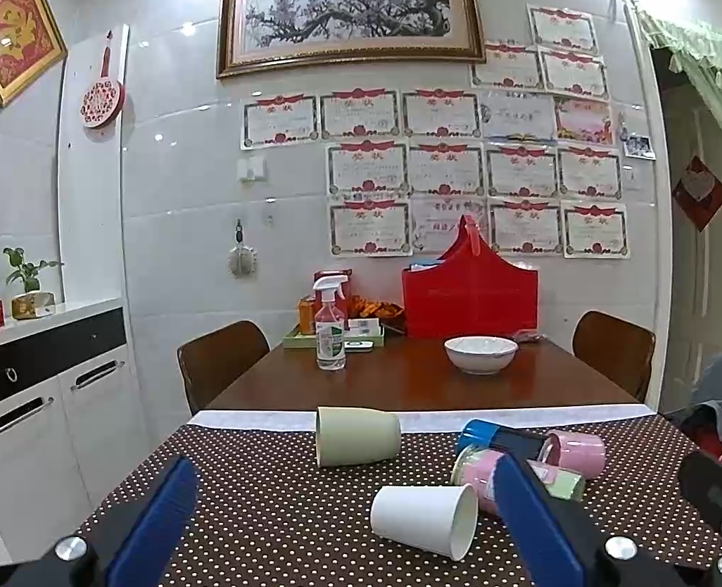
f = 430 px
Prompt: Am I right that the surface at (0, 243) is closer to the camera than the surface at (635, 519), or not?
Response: No

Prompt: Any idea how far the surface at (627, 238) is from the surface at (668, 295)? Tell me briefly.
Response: approx 0.30 metres

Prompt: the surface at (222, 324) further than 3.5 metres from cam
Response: No

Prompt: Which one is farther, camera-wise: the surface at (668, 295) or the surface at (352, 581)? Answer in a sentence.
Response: The farther one is the surface at (668, 295).

